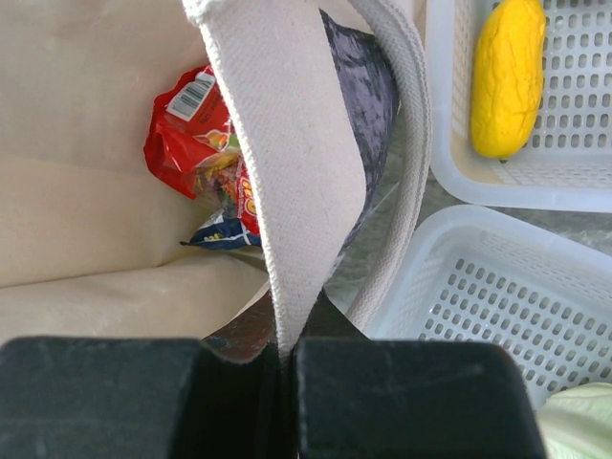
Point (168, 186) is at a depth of 13.3 in.
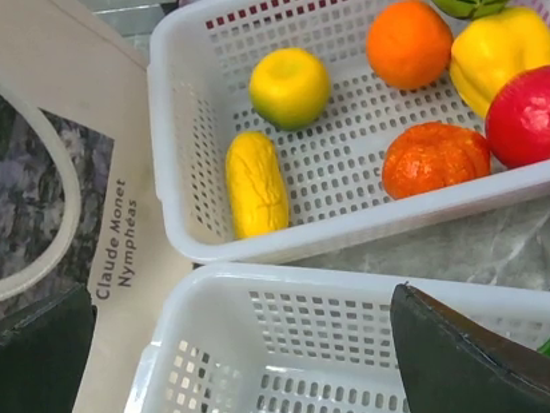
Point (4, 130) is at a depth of 14.8 in.
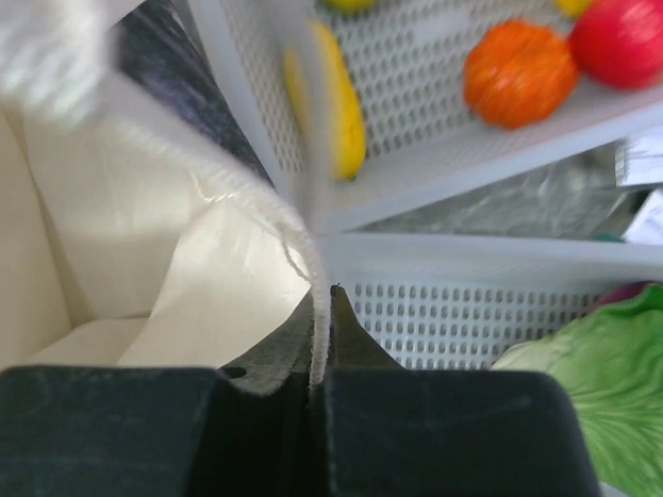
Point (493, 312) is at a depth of 14.3 in.
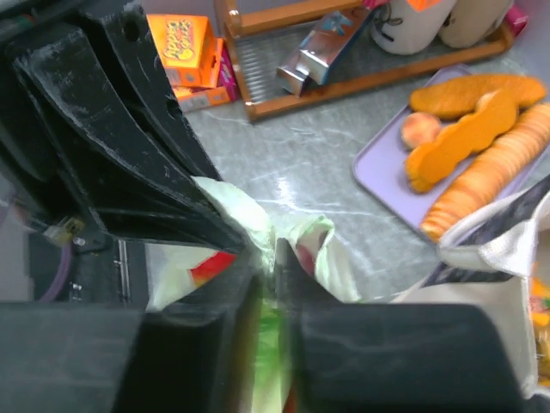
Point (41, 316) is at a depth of 1.3 in.
